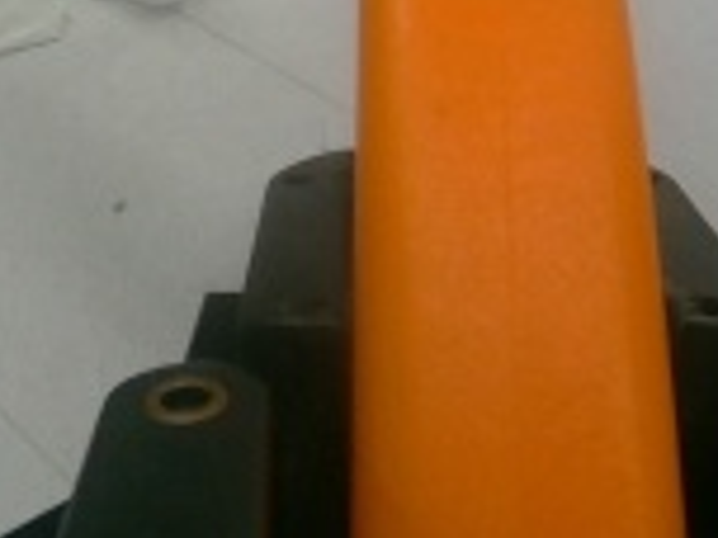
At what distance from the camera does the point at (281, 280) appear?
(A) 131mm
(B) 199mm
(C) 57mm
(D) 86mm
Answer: (D)
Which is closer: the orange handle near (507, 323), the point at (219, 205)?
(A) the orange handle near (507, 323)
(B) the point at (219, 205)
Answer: (A)
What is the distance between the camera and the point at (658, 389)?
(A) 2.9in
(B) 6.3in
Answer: (A)
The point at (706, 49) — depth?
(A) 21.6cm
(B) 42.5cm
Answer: (A)
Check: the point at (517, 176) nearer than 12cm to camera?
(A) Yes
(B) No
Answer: (A)
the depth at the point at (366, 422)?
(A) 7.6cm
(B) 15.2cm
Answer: (A)
